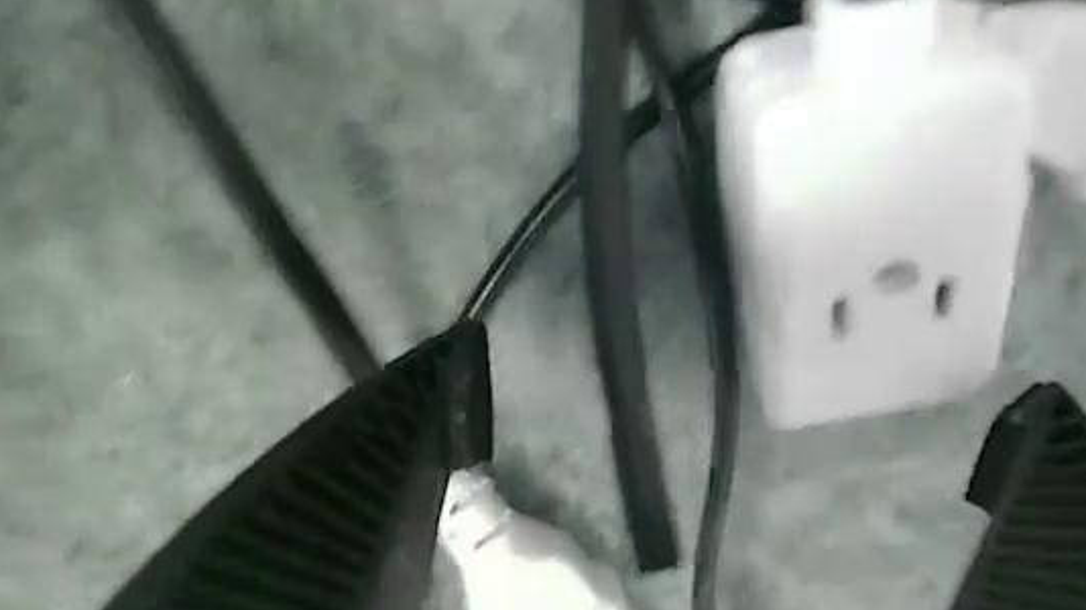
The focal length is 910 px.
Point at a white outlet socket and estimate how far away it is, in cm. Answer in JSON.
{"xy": [873, 208], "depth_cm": 11.0}
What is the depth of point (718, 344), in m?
0.137
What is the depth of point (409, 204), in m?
0.129
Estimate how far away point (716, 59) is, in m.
0.121
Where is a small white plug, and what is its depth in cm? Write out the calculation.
Pixel: (529, 586)
Edge pixels: (461, 591), (576, 544)
Span in the image = sqrt((576 - 461)**2 + (591 - 544)**2) = 124 px
True span ~ 2.0 cm
Depth = focal length * true span / span in the image = 910 * 2.0 / 124 = 14.7 cm
